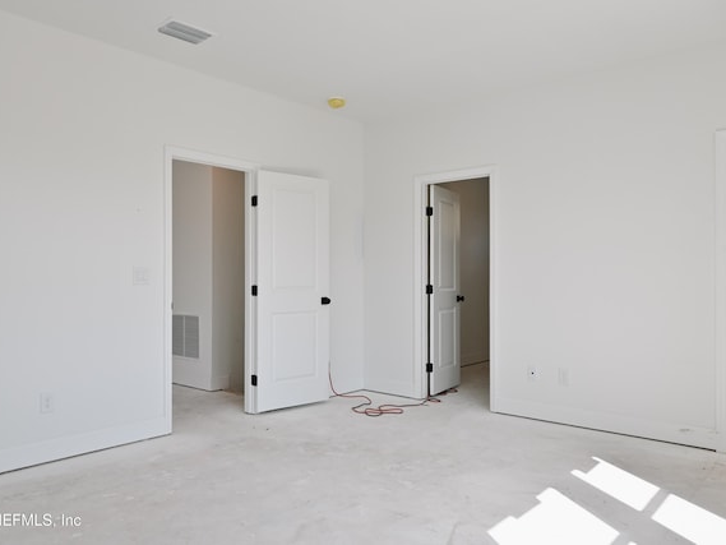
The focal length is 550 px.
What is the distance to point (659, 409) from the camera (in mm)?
3866

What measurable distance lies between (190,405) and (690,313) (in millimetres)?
3984

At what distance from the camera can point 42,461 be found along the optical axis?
10.7 feet

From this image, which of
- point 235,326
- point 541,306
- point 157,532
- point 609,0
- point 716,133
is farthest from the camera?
point 235,326

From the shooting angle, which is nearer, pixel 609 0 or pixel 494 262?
pixel 609 0

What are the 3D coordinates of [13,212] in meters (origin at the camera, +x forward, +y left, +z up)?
(3.18, 2.07, 0.36)

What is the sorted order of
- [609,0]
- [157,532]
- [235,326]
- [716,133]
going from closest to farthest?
[157,532], [609,0], [716,133], [235,326]

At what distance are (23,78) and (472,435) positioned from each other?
3742mm

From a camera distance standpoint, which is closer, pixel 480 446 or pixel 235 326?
pixel 480 446

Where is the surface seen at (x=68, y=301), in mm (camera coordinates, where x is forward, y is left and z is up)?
(3423, 1875, -187)

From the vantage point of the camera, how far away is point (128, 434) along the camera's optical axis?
12.1 feet

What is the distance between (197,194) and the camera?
554 cm

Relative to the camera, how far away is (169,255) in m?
3.97

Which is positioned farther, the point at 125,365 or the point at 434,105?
the point at 434,105

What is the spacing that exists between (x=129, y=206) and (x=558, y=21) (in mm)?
3024

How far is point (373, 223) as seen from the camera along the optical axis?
5509 mm

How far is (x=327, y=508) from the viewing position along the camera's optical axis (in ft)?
8.79

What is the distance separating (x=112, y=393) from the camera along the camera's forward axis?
3.64 m

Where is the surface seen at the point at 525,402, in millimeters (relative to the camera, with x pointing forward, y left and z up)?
(4487, -1318, -1060)

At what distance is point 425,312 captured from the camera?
5198 mm

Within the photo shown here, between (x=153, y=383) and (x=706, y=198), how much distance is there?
4003 millimetres

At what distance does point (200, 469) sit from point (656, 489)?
2540mm

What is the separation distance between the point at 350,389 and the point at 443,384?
3.00 feet
